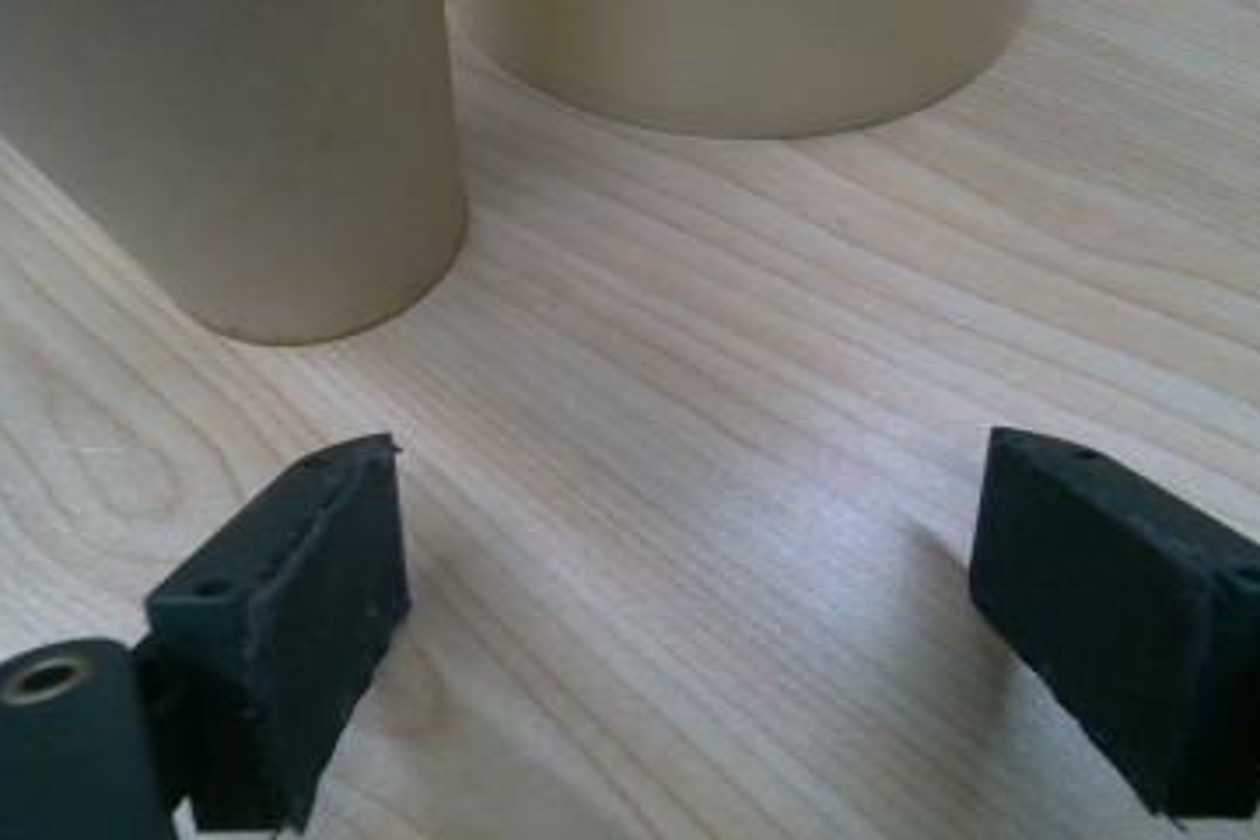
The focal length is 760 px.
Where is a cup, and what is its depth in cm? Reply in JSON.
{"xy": [722, 68], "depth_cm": 13.4}
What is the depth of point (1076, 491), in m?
0.072
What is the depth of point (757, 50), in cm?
13.1
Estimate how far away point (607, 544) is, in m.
0.106
